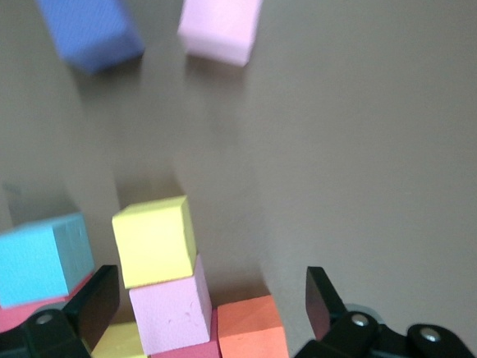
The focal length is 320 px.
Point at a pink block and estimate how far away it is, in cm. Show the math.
Location: (223, 0)
Edge pixels: (183, 4), (258, 19)
Size in pixels = sqrt((258 - 183)^2 + (19 - 4)^2) = 76 px
Real size: about 6.4 cm
Depth = focal length * real size / size in pixels = 320 * 6.4 / 76 = 26.9 cm
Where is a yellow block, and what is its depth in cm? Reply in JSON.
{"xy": [153, 231], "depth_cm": 27.2}
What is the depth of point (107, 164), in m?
0.326
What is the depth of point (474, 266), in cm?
34.8
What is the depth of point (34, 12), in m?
0.316
